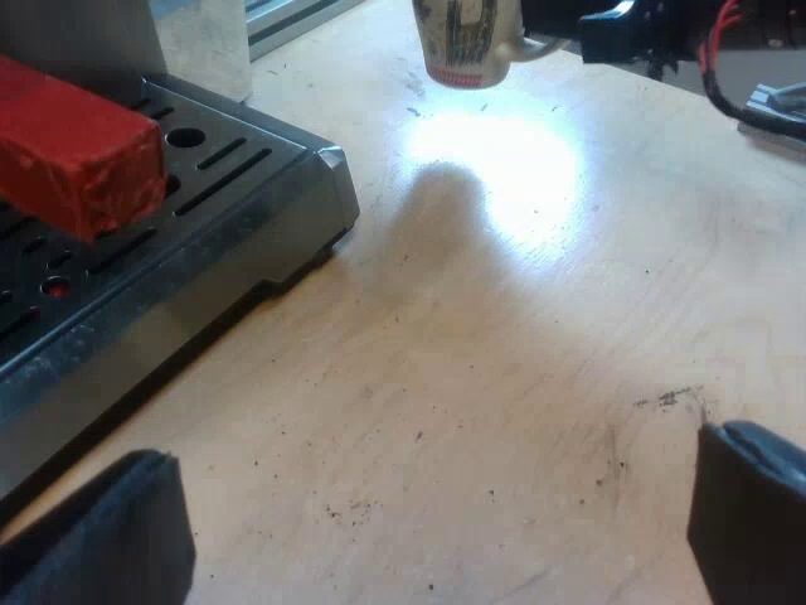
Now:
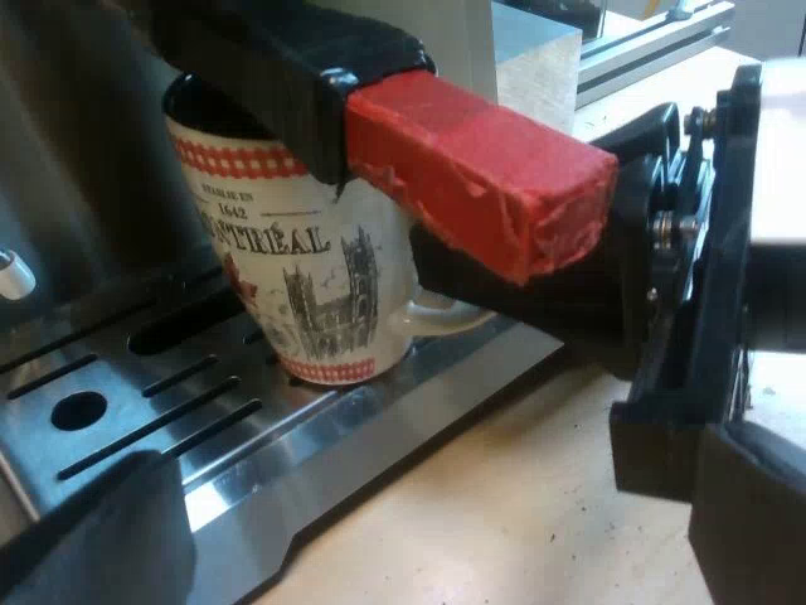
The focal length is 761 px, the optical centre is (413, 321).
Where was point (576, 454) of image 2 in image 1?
[274, 388]
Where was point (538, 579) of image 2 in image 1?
[245, 505]
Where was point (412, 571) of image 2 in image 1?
hidden
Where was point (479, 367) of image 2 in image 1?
[164, 322]
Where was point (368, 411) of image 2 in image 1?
[46, 383]
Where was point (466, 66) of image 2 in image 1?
[119, 22]
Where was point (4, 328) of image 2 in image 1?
out of view
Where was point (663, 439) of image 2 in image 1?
moved
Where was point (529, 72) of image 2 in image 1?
[192, 25]
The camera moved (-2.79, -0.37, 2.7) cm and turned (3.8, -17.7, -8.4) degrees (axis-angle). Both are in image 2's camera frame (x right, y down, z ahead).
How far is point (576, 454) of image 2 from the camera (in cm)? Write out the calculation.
Match in image 1: (274, 388)
Lens distortion: small
With the camera's turn undone = (274, 388) rotated by (-3.8, 17.7, 8.4) degrees = (498, 435)
Shift in x = 498 − 576 = -78 px
Pixels from centre = 498 − 413 = 85 px
Depth = (focal length × move right − pixels from centre × move ahead) / shift = (761 × (-2.79) − 85 × 2.7) / (-78) = (-2123.19 − 229.5) / (-78) = -2352.69 / (-78) = 30.2 cm
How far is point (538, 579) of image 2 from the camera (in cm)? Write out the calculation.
Match in image 1: (245, 505)
Lens distortion: small
With the camera's turn undone = (245, 505) rotated by (-3.8, 17.7, 8.4) degrees = (453, 545)
Shift in x = 453 − 538 = -85 px
Pixels from centre = 453 − 413 = 40 px
Depth = (focal length × move right − pixels from centre × move ahead) / shift = (761 × (-2.79) − 40 × 2.7) / (-85) = (-2123.19 − 108) / (-85) = -2231.19 / (-85) = 26.2 cm
